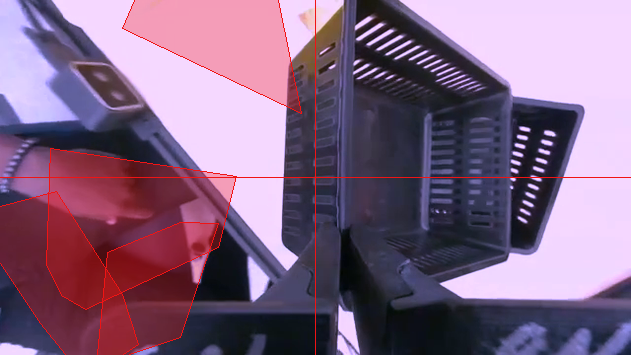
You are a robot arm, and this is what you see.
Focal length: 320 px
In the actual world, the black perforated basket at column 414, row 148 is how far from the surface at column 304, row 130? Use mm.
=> ~126 millimeters
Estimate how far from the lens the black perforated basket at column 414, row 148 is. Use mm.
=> ~239 millimeters
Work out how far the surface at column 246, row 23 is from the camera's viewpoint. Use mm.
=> ~259 millimeters
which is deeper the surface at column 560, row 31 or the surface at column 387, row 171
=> the surface at column 560, row 31
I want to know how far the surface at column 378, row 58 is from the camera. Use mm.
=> ~178 millimeters
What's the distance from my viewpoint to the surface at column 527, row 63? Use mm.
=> ~265 millimeters
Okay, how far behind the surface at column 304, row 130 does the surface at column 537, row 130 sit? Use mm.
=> ~96 millimeters
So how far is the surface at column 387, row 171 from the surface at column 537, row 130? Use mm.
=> ~123 millimeters
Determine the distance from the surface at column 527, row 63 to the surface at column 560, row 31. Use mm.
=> ~34 millimeters
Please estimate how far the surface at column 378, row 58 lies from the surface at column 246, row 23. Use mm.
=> ~136 millimeters
